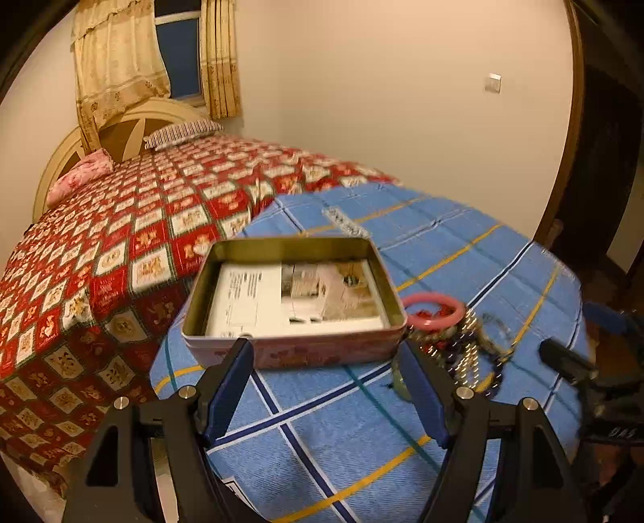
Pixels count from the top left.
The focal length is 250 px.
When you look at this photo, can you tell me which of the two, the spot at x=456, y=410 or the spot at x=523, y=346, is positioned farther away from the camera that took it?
The spot at x=523, y=346
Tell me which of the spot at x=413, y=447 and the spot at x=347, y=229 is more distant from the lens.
The spot at x=347, y=229
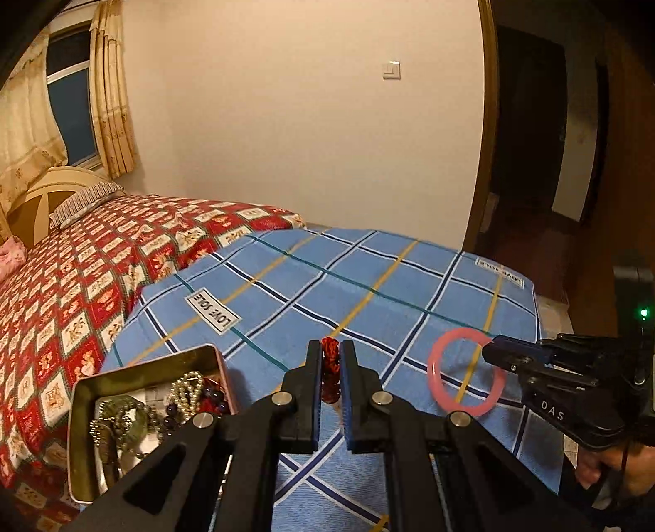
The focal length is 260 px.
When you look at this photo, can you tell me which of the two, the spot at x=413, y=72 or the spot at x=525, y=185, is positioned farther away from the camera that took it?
The spot at x=525, y=185
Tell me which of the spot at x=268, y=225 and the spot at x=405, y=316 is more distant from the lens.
The spot at x=268, y=225
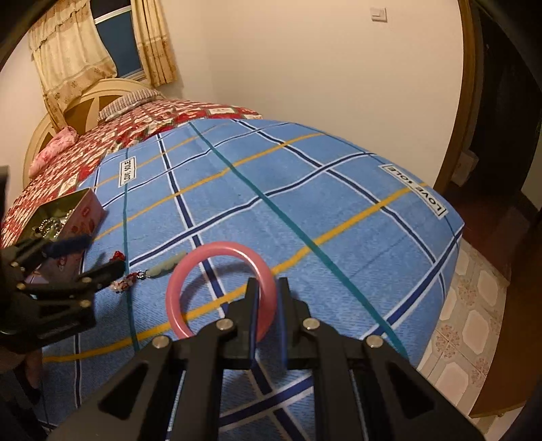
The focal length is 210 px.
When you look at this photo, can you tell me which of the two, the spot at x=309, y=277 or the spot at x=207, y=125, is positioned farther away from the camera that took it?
The spot at x=207, y=125
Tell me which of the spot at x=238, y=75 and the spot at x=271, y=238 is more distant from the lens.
The spot at x=238, y=75
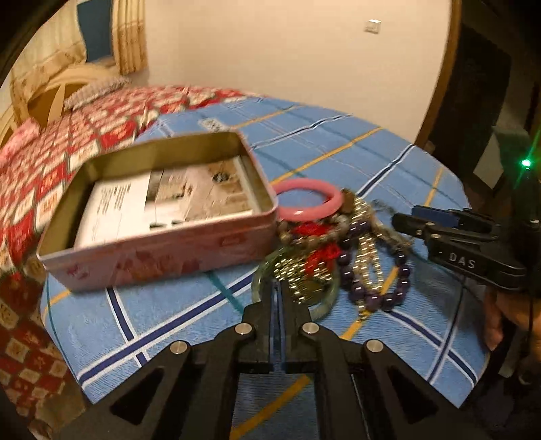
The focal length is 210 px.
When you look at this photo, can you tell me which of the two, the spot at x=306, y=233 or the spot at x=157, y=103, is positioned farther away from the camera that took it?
The spot at x=157, y=103
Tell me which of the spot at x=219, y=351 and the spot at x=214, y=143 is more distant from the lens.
The spot at x=214, y=143
